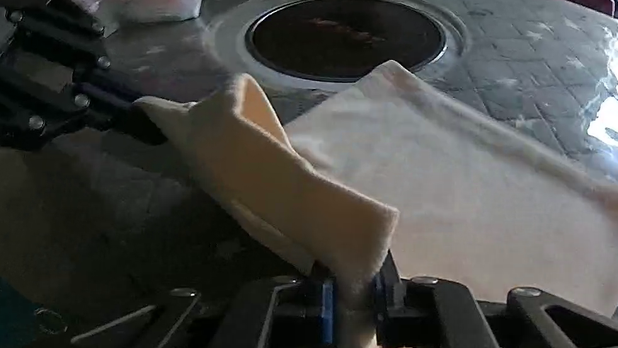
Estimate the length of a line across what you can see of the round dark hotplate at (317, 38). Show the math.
Real size ≈ 24.1 cm
Edges: (246, 38), (445, 38)
Apparent size = 445 - 246 = 199 px
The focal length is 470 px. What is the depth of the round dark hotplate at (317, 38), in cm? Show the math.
Depth = focal length * real size / apparent size = 470 * 24.1 / 199 = 56.9 cm
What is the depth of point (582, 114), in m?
0.42
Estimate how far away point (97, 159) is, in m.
0.36
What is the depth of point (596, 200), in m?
0.33
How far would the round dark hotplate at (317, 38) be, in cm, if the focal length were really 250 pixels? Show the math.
Depth = focal length * real size / apparent size = 250 * 24.1 / 199 = 30.3 cm
